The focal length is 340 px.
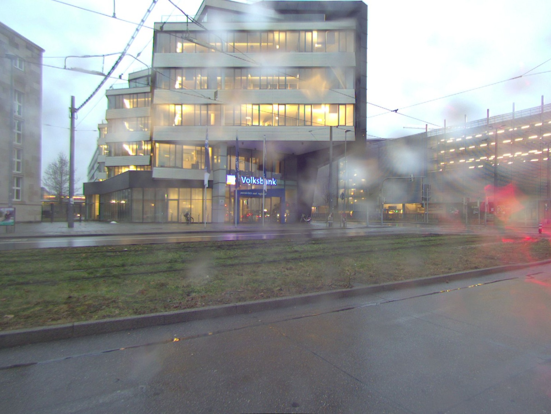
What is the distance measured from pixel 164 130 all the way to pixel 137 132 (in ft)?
69.5

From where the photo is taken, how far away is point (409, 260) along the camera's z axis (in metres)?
9.29

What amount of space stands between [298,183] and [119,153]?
30.3m

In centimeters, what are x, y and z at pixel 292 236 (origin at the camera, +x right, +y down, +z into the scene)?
(90, 147, 1763)

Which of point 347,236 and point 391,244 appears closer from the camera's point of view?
point 391,244

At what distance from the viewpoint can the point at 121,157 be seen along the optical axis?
54033 millimetres

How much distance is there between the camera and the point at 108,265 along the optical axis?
8.10 meters

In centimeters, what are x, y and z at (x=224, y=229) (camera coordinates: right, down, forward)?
(-326, 141, 2166)

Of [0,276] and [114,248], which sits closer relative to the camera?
[0,276]

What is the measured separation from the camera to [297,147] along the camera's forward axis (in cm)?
3998

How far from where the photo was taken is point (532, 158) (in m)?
70.9

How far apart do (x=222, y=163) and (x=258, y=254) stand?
87.8ft

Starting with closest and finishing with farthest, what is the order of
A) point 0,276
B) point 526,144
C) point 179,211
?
1. point 0,276
2. point 179,211
3. point 526,144

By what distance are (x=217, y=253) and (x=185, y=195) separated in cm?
2906

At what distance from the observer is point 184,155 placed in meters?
36.6

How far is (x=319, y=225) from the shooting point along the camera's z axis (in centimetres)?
2724

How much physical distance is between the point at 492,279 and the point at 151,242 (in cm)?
1151

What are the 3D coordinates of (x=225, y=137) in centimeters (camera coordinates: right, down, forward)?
(-518, -683, 3495)

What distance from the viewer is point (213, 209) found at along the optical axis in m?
37.0

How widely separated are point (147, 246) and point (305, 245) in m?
5.93

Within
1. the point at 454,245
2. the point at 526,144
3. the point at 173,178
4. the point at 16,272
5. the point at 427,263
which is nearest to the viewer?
the point at 16,272

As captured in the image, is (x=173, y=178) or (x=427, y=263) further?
(x=173, y=178)

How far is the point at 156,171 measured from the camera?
3535cm
